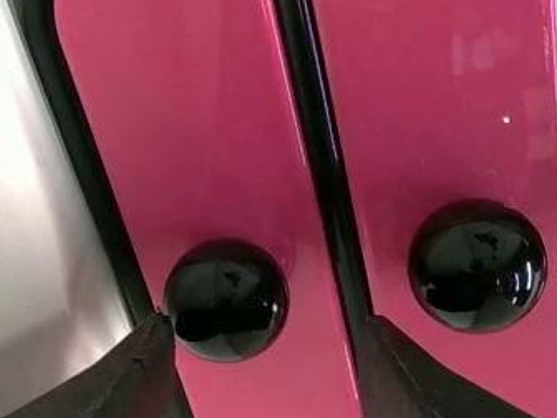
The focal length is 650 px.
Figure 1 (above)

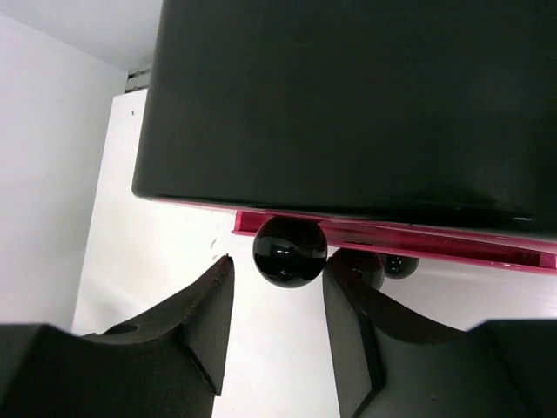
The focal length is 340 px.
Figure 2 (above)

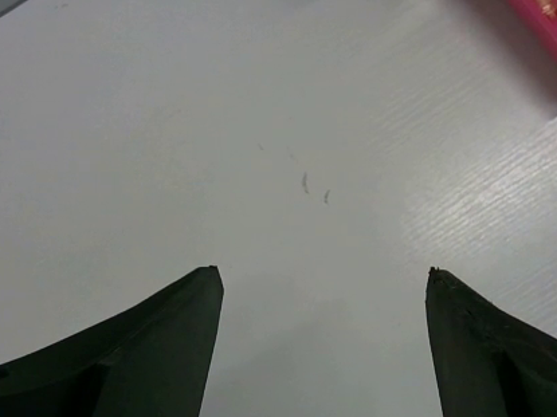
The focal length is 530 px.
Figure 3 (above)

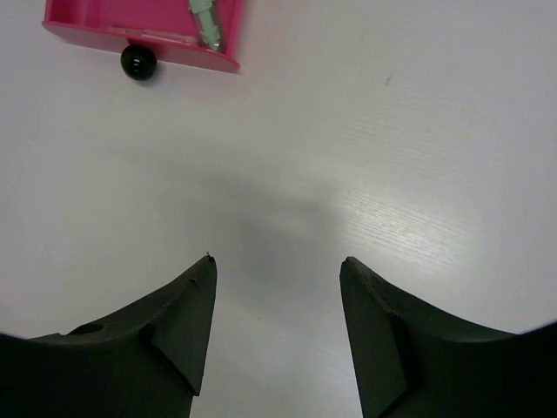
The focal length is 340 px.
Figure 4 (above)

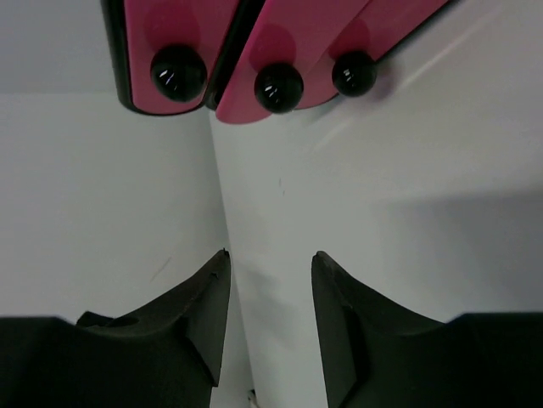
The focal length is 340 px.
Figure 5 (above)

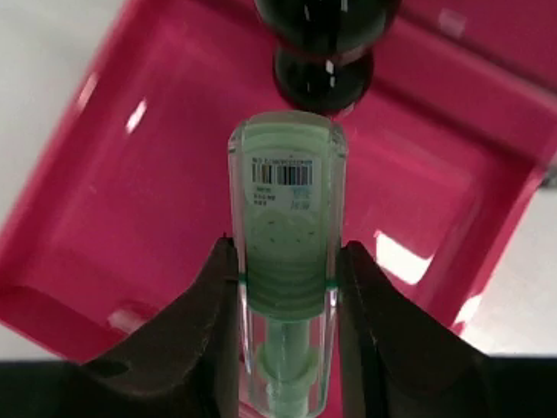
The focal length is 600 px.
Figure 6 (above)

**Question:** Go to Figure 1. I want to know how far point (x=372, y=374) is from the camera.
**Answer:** 12.7cm

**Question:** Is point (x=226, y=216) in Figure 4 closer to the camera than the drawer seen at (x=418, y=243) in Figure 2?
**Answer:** no

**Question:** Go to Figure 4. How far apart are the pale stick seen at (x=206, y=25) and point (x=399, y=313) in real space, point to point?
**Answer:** 30.2cm

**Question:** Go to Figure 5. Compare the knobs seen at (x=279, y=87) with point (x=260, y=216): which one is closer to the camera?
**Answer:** the knobs seen at (x=279, y=87)

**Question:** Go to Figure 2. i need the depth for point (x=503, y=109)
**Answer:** 7.2cm

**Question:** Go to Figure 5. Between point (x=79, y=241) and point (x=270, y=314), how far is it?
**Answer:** 46.5cm

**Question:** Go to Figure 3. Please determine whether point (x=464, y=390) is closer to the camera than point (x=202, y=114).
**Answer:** yes

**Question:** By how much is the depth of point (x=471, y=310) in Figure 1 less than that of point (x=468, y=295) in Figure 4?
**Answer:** 15.7cm

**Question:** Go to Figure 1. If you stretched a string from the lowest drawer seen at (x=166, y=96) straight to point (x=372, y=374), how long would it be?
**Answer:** 7.9cm

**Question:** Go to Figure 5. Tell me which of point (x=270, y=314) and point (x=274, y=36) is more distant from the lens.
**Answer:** point (x=270, y=314)

